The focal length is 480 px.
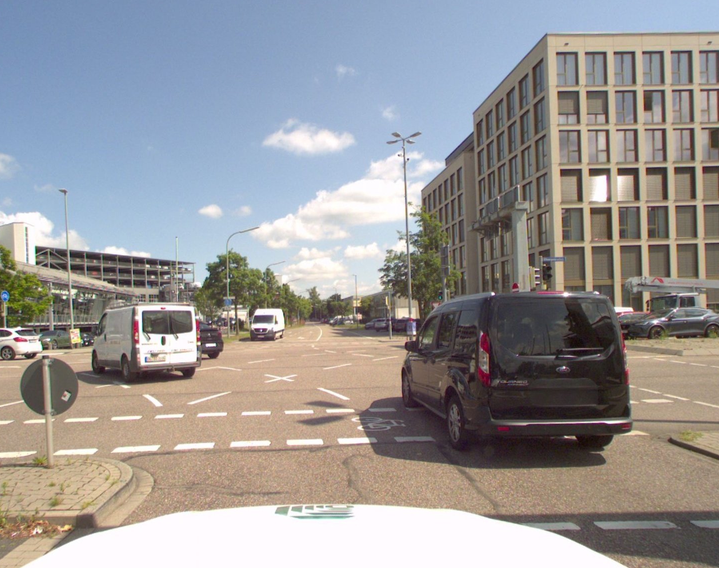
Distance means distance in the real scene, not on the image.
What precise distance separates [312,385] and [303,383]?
547 mm

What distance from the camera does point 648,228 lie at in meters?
47.6

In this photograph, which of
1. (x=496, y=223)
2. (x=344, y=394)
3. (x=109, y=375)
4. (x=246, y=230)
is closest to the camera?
(x=344, y=394)

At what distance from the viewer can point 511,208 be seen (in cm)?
2102

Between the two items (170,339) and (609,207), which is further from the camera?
(609,207)

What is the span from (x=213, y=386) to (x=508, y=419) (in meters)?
7.64

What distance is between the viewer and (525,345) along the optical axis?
15.6ft

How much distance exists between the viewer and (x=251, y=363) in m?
15.8

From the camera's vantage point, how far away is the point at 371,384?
10.9 m

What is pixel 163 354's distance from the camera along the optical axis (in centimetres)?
1141

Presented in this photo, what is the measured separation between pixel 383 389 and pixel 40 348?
769 inches

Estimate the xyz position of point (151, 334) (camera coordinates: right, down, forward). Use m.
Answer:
(-5.09, 1.22, 11.26)

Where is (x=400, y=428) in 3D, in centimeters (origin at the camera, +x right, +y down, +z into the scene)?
(54, 200, 673)

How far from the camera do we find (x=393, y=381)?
11330mm

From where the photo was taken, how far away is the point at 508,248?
57.1m

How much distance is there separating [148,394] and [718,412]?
32.9ft

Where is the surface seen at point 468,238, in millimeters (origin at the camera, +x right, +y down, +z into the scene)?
(13936, -5749, 66783)

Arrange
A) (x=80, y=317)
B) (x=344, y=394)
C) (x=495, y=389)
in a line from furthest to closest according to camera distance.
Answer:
(x=80, y=317) > (x=344, y=394) > (x=495, y=389)

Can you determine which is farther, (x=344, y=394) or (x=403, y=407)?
(x=344, y=394)

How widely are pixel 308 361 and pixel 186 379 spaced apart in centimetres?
522

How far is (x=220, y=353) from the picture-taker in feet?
61.0

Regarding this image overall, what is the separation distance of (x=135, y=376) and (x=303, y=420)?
6.34m

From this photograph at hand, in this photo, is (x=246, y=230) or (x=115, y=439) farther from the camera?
(x=246, y=230)
